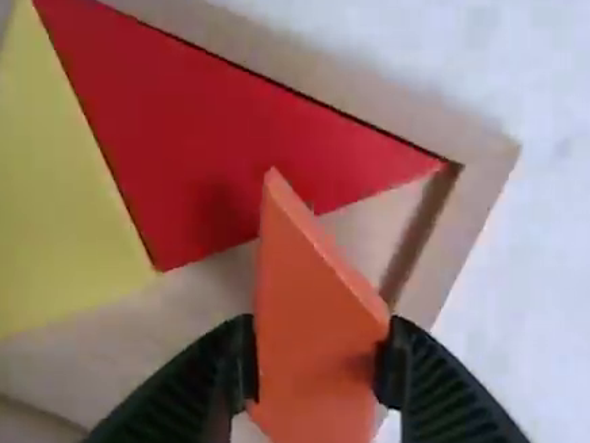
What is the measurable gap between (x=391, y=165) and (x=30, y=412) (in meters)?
0.113

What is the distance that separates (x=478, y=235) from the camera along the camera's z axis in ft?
0.480

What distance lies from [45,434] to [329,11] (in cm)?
12.7

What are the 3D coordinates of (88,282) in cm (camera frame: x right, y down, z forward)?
(-5.1, 1.5, 15.5)

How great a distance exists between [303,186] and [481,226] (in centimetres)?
4.4

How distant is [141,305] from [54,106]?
0.052 metres

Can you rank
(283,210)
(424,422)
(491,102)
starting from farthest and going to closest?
1. (491,102)
2. (283,210)
3. (424,422)

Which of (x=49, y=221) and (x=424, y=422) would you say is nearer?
(x=424, y=422)

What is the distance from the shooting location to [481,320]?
152 millimetres

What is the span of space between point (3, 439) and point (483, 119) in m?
0.146

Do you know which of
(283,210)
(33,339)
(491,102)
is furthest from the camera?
(33,339)

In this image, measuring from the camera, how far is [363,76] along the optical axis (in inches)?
5.49

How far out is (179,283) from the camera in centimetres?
15.5

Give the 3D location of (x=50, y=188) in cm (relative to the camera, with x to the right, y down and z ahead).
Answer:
(-5.8, -0.8, 15.0)

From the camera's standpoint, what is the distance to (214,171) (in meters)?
0.146

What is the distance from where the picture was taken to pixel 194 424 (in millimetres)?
96

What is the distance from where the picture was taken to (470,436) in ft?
0.298

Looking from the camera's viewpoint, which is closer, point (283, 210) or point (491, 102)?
point (283, 210)

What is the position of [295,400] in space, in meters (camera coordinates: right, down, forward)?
(0.000, 0.039, 0.132)

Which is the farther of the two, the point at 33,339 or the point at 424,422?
the point at 33,339

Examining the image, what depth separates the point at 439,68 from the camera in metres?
0.138

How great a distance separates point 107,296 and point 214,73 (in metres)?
0.062

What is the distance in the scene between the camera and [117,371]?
161mm
